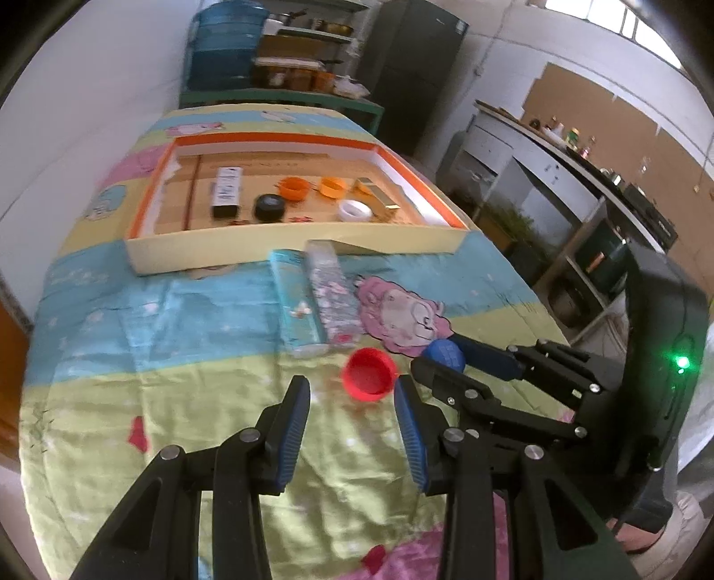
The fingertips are 21 mm off the table.
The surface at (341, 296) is 17 mm above the table.
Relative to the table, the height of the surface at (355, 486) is 0 mm.
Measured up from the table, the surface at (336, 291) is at 17 mm.
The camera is 140 mm above the table.
